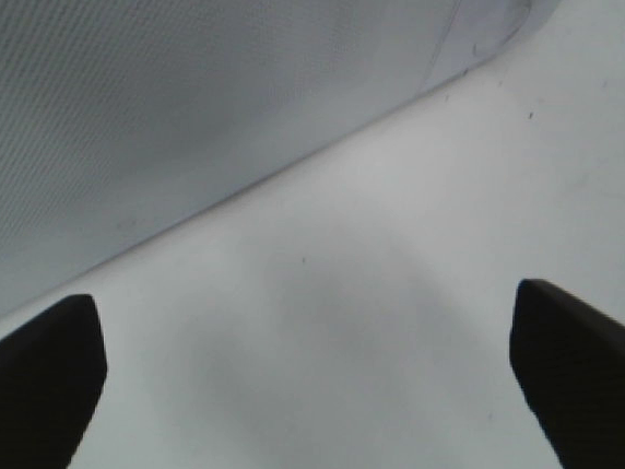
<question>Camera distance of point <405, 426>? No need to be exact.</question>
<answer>Point <405, 426> appears at a camera distance of 10 in.</answer>
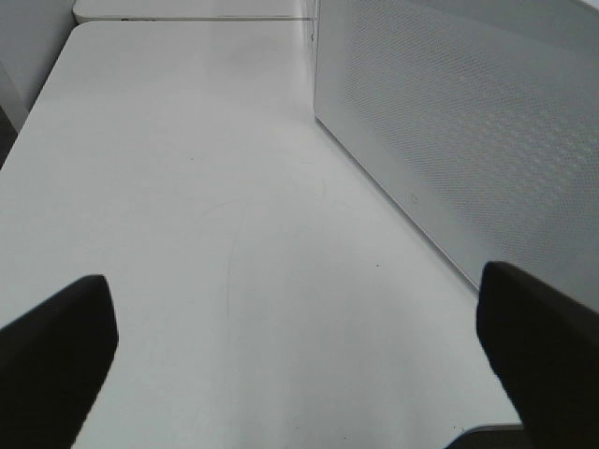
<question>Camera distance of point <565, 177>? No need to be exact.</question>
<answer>Point <565, 177> appears at a camera distance of 11 in.</answer>
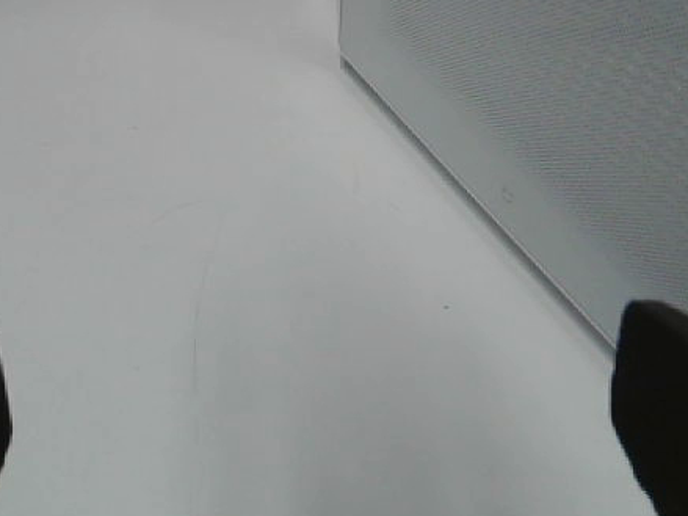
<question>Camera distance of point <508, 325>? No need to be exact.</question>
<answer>Point <508, 325> appears at a camera distance of 17 in.</answer>
